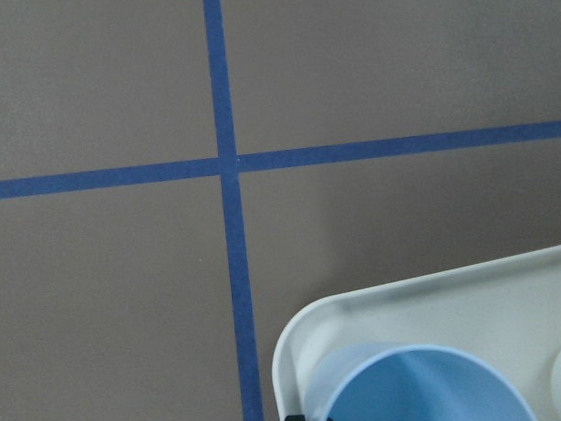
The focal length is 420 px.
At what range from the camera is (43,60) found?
0.771ft

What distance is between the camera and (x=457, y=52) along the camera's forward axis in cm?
24.7

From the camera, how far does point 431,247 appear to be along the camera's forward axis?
0.741 feet

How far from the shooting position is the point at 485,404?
0.18 metres

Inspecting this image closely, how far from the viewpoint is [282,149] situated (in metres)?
0.23

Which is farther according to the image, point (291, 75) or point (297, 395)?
point (291, 75)

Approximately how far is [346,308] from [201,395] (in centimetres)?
8.3

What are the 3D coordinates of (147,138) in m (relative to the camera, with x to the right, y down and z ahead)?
(-0.072, -0.039, 0.230)

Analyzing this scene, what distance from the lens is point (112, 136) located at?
0.23m

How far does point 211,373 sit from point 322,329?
0.06 m

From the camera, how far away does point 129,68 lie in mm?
236

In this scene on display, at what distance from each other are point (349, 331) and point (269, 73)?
14.7cm

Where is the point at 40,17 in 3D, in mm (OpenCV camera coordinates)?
(-136, -109, 240)

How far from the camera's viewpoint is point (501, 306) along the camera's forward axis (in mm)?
218

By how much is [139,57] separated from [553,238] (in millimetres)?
249

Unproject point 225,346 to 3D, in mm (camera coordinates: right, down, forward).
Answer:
(-27, 68, 212)

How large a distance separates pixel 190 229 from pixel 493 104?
0.603ft

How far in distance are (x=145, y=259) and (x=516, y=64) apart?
0.777 ft

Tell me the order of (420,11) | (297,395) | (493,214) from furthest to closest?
(420,11) > (493,214) > (297,395)

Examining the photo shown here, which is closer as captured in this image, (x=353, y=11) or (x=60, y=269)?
(x=60, y=269)

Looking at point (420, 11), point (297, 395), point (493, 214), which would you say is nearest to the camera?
point (297, 395)

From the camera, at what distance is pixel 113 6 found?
243 millimetres

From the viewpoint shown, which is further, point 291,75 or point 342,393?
point 291,75
